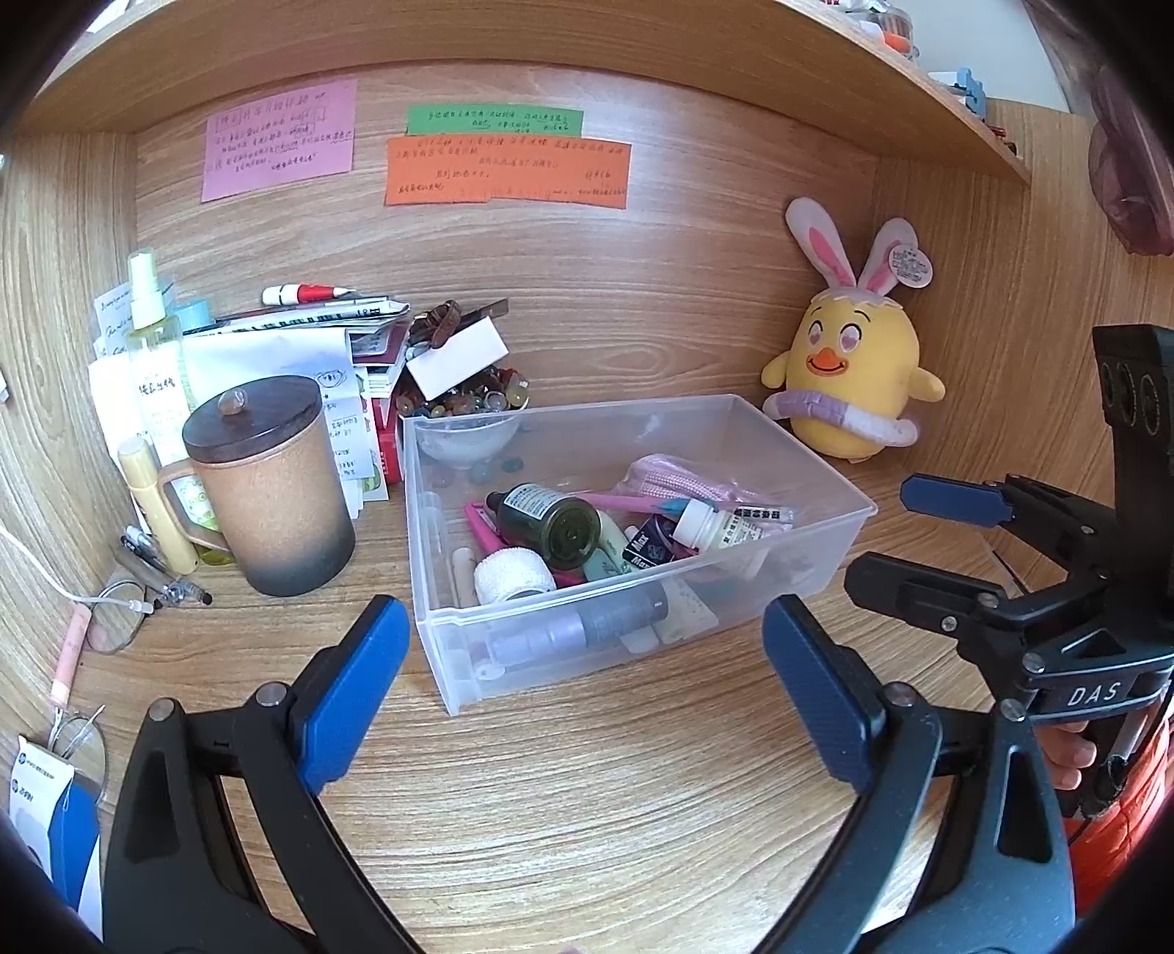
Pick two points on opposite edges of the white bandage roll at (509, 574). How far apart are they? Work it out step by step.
Real span ≈ 3.6 cm
Endpoints: (474, 582), (546, 566)
Span in pixels = √((546 - 474)² + (582 - 566)²) = 74 px
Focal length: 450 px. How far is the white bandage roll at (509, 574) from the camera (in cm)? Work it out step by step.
Distance from the camera = focal length × real span / span in pixels = 450 × 3.6 / 74 = 21.9 cm
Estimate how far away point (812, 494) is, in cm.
28.2
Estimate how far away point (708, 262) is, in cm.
40.4
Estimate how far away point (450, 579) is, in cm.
24.7
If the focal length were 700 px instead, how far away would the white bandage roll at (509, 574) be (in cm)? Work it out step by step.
Distance from the camera = focal length × real span / span in pixels = 700 × 3.6 / 74 = 34.1 cm
